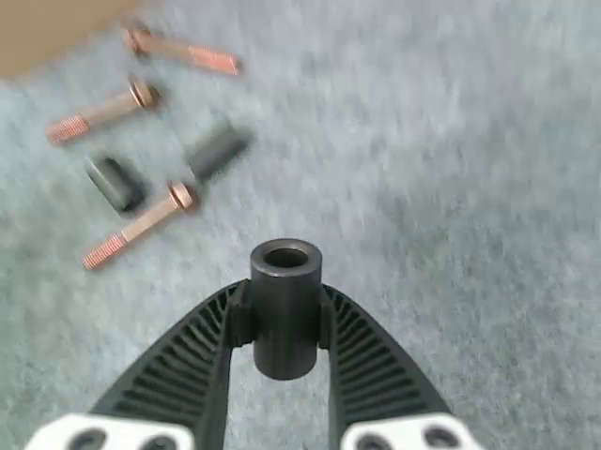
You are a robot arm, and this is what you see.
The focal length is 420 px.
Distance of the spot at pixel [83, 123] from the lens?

Roughly 26 cm

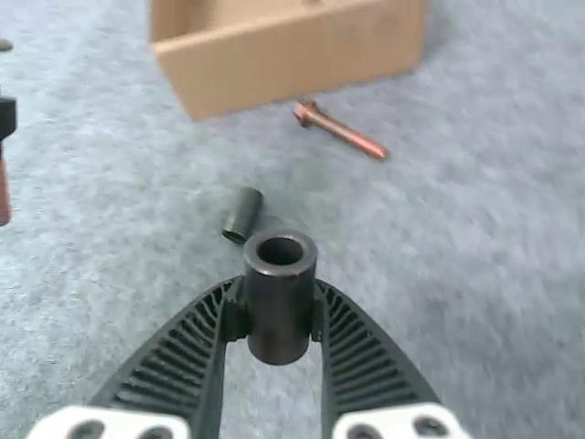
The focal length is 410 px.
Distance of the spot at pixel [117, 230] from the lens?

Roughly 29 cm

